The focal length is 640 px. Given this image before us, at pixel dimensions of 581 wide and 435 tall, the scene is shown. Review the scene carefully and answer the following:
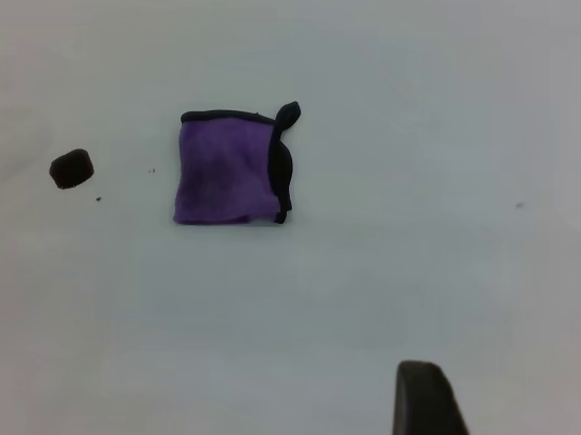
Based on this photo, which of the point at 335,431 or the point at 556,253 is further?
the point at 556,253

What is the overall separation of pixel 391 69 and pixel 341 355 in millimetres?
316

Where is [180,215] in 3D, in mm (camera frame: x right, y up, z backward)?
(-97, 1, -562)

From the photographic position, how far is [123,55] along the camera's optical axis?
679mm

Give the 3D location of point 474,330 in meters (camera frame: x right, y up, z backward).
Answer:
(0.144, -0.089, -0.513)

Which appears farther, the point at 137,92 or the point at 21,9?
the point at 21,9

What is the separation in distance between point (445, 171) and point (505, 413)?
22.2 centimetres

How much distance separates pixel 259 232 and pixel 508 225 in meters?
0.215

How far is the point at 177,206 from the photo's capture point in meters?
0.567

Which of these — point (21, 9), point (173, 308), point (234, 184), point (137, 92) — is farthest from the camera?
point (21, 9)

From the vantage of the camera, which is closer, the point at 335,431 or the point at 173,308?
the point at 335,431

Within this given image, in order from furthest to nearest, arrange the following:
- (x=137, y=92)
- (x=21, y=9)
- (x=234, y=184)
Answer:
1. (x=21, y=9)
2. (x=137, y=92)
3. (x=234, y=184)

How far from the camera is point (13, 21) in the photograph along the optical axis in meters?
0.708

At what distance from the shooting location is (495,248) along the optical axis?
0.554 metres

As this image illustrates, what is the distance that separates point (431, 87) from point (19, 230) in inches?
16.32

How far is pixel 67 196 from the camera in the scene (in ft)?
1.907

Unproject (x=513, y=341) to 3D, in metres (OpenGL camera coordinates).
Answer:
(0.173, -0.096, -0.509)

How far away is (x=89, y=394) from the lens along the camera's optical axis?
482 millimetres

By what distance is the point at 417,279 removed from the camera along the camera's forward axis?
0.537 metres

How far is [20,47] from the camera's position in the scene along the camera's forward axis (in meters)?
0.686

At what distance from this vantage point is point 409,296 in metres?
0.529

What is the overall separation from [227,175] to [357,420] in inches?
9.48

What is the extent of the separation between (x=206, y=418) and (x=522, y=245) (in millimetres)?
298
